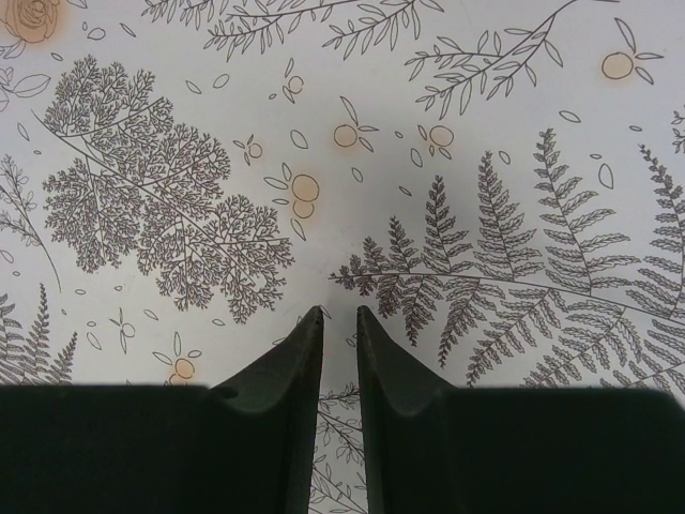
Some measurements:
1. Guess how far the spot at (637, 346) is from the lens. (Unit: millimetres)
Around 138 mm.
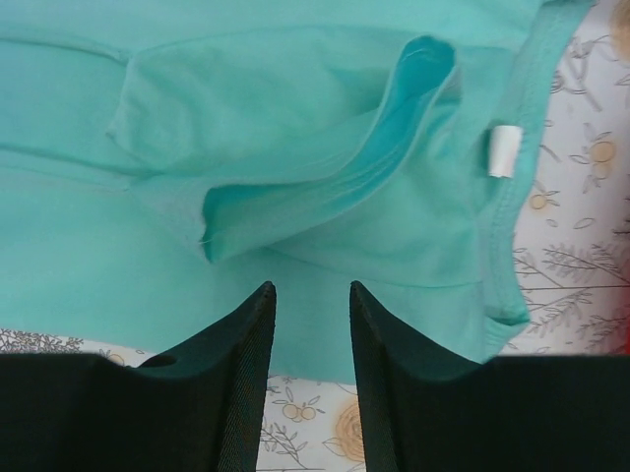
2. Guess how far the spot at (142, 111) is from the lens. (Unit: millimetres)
Around 199 mm.
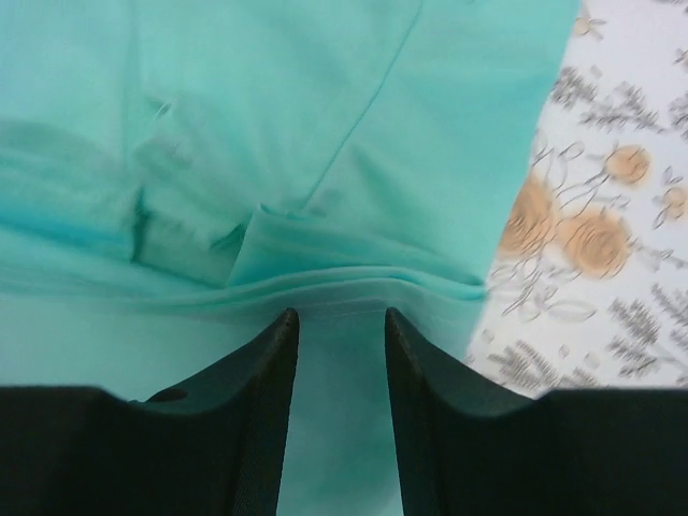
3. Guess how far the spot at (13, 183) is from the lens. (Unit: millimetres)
Around 162 mm.
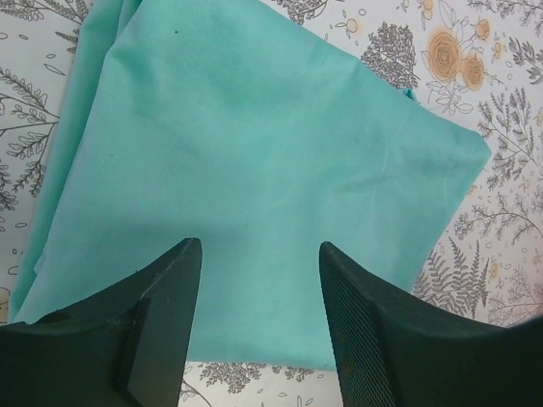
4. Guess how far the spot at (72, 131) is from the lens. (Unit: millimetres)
Around 167 mm.
